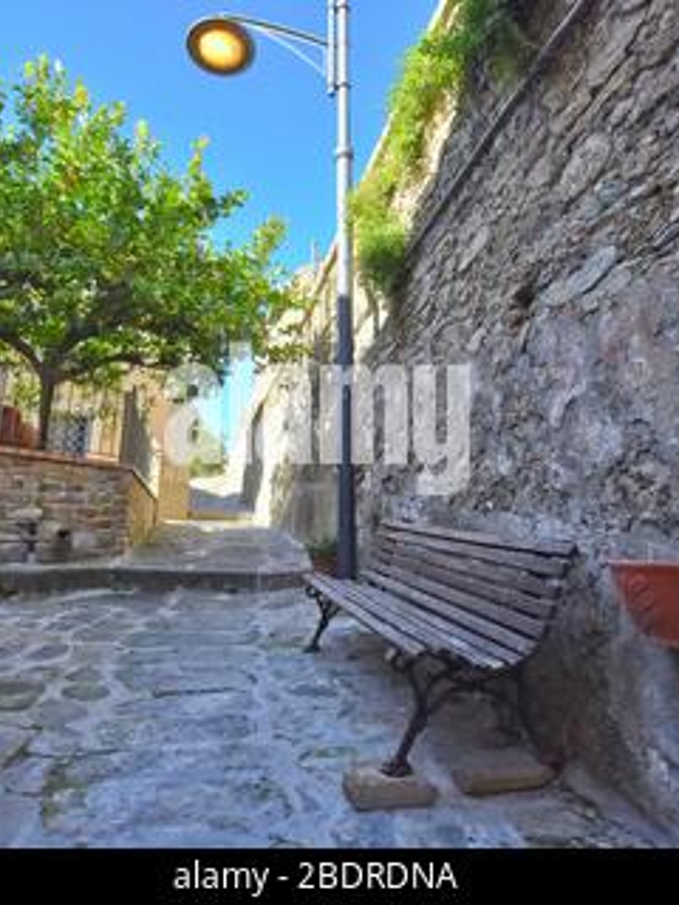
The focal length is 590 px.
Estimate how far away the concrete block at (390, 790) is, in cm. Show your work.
Endpoints: (342, 788), (436, 788)
Physical size ≈ 31.5 cm
Size in the image = 436 - 342 = 94 px
Distance from the camera = focal length × physical size / size in the image = 590 × 31.5 / 94 = 197.7 cm
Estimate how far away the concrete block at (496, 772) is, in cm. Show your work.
Endpoints: (451, 778), (551, 766)
Physical size ≈ 36.1 cm
Size in the image = √((551 - 451)² + (778 - 766)²) = 101 px
Distance from the camera = focal length × physical size / size in the image = 590 × 36.1 / 101 = 210.9 cm
